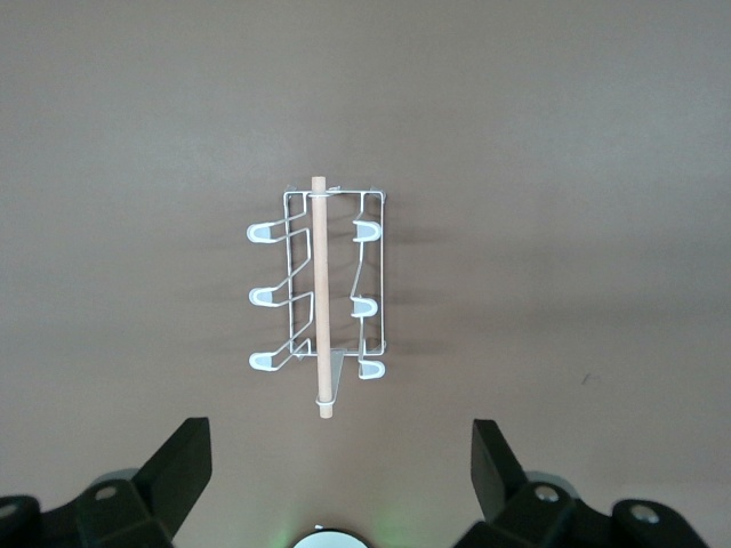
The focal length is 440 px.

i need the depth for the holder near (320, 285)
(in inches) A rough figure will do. 17 inches
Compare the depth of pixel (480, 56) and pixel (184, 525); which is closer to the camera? Pixel (480, 56)
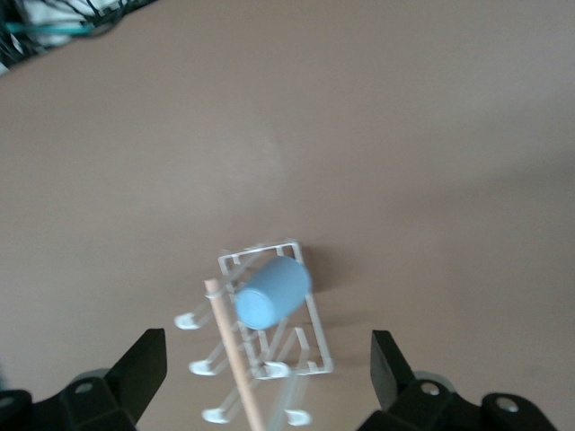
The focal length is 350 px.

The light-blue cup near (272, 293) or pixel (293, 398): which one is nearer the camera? The light-blue cup near (272, 293)
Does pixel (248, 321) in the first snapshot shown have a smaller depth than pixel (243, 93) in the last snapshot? Nope
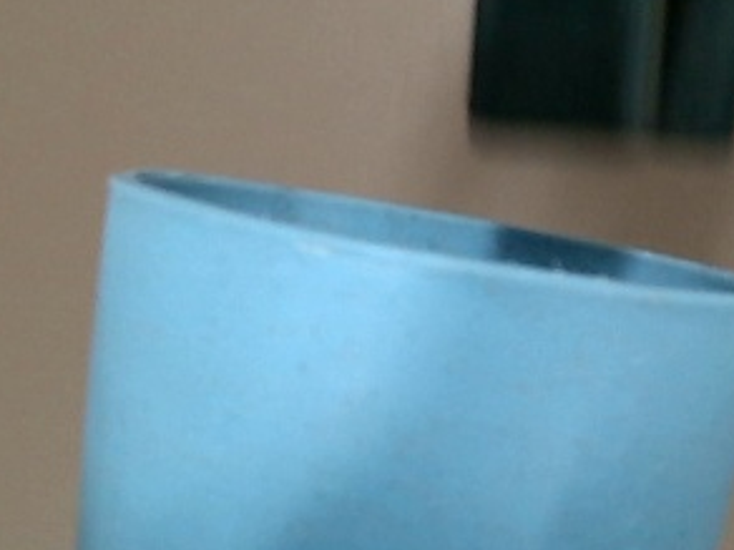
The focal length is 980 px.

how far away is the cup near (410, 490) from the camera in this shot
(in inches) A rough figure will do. 4 inches
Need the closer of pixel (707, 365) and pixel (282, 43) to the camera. Pixel (707, 365)
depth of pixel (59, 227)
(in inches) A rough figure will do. 21 inches
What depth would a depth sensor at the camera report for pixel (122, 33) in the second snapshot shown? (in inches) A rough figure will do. 21 inches
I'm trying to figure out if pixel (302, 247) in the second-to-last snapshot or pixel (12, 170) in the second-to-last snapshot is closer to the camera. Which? Pixel (302, 247) in the second-to-last snapshot
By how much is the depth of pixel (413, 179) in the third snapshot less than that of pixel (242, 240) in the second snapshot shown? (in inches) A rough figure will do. 3 inches
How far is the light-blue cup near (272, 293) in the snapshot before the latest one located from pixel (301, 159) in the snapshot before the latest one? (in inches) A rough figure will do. 8 inches
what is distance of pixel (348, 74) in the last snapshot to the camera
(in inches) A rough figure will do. 20 inches
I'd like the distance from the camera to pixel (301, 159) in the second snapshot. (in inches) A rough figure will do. 21 inches
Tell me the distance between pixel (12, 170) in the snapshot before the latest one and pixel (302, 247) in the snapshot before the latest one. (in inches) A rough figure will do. 22 inches
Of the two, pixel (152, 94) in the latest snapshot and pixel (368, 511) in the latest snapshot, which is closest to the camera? Pixel (368, 511) in the latest snapshot
